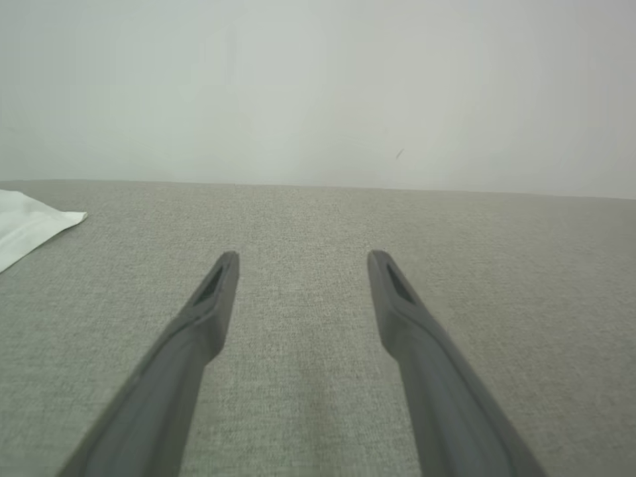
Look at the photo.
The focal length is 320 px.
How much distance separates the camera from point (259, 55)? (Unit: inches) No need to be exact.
17

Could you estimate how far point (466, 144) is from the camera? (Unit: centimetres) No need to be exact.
56

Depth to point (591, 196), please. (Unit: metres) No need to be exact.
0.67

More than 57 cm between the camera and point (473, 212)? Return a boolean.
False

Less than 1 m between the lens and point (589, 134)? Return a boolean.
True

